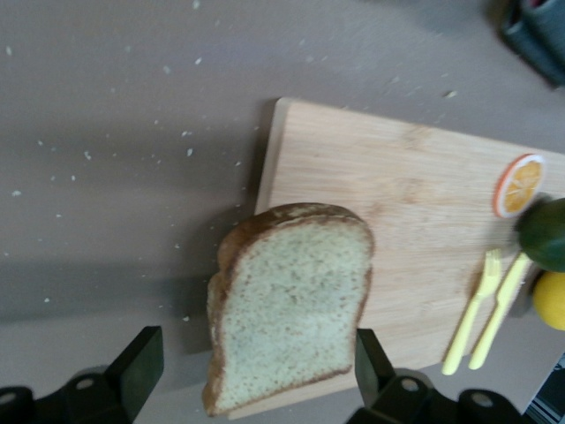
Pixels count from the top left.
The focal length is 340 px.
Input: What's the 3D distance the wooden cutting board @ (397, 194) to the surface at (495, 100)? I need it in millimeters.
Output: 116 mm
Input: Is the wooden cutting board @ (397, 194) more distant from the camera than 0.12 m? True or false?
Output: true
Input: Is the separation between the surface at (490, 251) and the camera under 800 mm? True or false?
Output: true
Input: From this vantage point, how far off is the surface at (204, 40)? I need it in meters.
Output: 0.163 m
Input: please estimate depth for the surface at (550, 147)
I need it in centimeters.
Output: 31.8 cm
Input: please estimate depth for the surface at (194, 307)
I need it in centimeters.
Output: 22.4 cm
